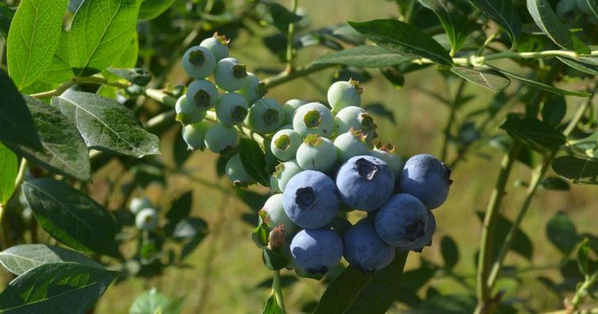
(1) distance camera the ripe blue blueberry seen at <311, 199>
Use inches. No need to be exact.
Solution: I'd say 11in.
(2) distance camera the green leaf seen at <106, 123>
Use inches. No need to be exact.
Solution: I'd say 13in.
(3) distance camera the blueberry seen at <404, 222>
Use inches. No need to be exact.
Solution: I'd say 11in.
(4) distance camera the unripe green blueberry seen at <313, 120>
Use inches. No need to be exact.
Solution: I'd say 12in.
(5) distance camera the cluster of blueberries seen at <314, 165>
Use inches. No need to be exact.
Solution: I'd say 12in.
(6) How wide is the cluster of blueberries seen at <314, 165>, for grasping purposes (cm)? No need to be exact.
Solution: Around 5cm, I'd say.
